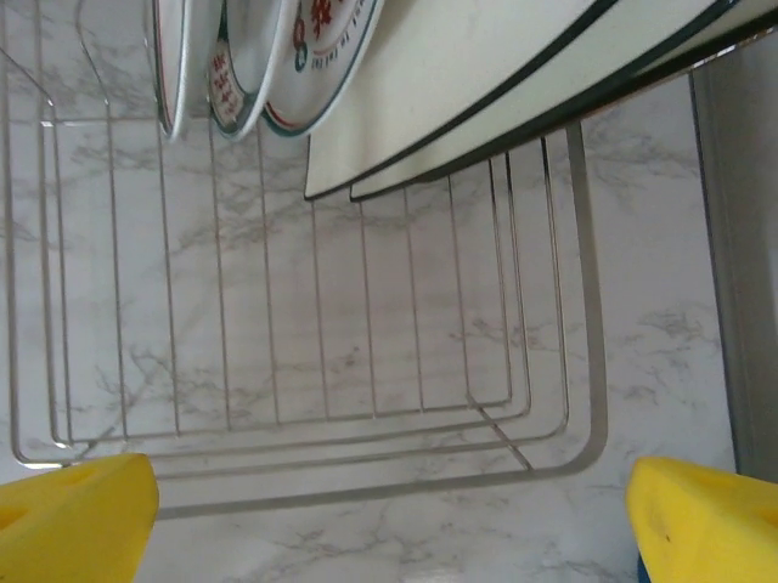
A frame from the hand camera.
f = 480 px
Would lifting the rack at x=584, y=366 straight up in the picture leave it on the right side of the image?
A: yes
B: no
A
If I push the rack at x=584, y=366 from its left side, will it move toward the centre or away from the centre of the photo?
A: away from the centre
B: toward the centre
A
